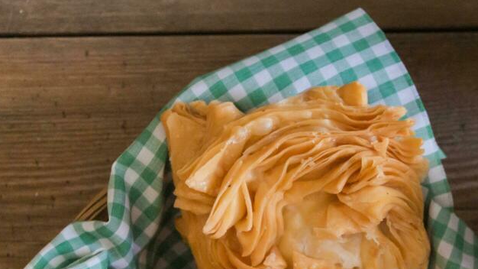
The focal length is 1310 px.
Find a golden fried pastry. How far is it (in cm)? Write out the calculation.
Pixel: (304, 199)
Opposite edges: (163, 123), (427, 258)
Apparent span = √((427 - 163)² + (258 - 123)²) = 297 px
Physical span ≈ 10.1 cm
Depth = focal length × physical span / apparent span = 1310 × 10.1 / 297 = 44.5 cm
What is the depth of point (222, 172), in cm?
43.7
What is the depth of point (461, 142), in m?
0.516
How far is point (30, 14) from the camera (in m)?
0.523
